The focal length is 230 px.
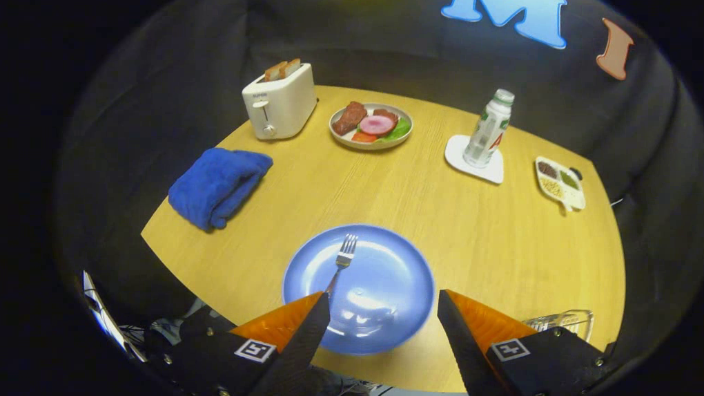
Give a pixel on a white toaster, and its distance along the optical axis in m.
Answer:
(279, 101), 0.446 m

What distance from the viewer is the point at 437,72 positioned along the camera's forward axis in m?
0.548

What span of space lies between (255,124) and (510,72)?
2.309 feet

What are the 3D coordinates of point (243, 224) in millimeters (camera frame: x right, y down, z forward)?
(-204, 52, 384)

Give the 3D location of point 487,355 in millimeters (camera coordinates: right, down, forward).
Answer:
(50, 72, 56)

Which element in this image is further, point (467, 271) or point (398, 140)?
point (398, 140)

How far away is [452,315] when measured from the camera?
0.105 meters

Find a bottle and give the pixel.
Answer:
(489, 131)

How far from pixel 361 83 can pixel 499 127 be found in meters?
0.544

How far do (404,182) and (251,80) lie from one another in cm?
100.5

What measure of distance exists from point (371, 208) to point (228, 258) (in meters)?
0.273

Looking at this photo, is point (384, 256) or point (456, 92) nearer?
point (384, 256)

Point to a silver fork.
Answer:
(341, 259)

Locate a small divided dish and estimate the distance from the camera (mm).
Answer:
(560, 183), 372 mm

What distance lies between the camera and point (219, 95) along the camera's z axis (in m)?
0.855

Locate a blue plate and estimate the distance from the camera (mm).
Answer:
[383, 274], 299 mm

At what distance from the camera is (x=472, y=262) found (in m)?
0.298

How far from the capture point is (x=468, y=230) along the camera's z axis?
0.339 meters

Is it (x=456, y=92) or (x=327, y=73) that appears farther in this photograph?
(x=327, y=73)

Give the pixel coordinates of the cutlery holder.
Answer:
(566, 320)

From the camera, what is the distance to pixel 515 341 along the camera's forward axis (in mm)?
55

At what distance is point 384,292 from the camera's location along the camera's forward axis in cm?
28.1

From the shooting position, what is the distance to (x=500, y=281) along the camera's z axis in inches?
10.58
